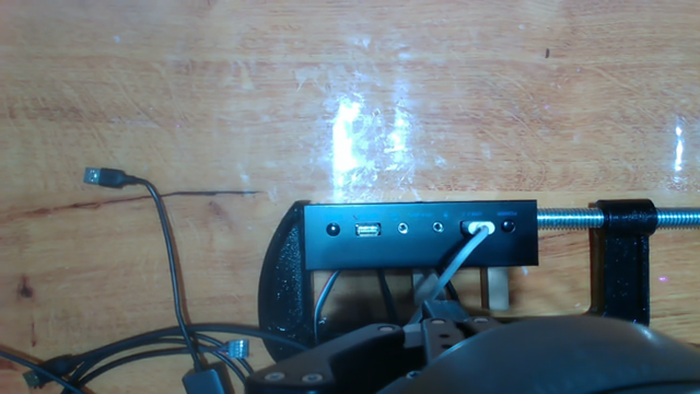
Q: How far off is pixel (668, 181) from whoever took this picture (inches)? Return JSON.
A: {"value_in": 15.6}
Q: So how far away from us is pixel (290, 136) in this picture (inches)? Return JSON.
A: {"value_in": 15.5}
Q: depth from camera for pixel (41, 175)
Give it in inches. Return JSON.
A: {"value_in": 15.4}
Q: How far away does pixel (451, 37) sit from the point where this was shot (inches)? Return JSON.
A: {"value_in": 15.6}
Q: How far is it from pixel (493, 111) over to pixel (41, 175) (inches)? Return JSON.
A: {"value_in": 14.3}
